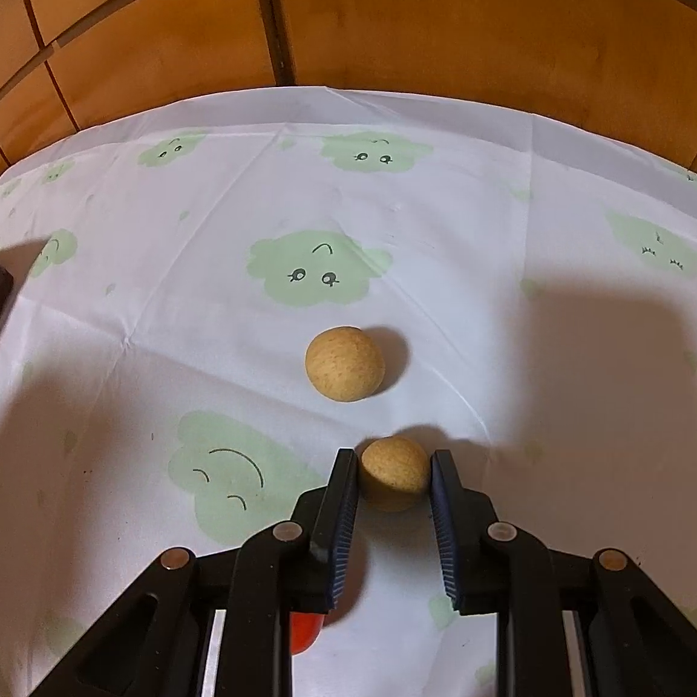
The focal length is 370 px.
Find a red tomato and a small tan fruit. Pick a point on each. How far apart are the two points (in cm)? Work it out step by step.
Red tomato: at (305, 633), depth ≈ 8.3 cm
Small tan fruit: at (394, 472), depth ≈ 10.7 cm
Difference across the image ≈ 5.1 cm
Depth difference = 10.7 - 8.3 = 2.4 cm
Total distance = √(difference across the image² + depth difference²) = √(5.1² + 2.4²) = 5.6 cm
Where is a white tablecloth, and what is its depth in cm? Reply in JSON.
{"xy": [462, 242], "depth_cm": 16.5}
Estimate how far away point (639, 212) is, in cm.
18.1
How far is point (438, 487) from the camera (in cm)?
10.1
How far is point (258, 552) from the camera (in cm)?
6.7
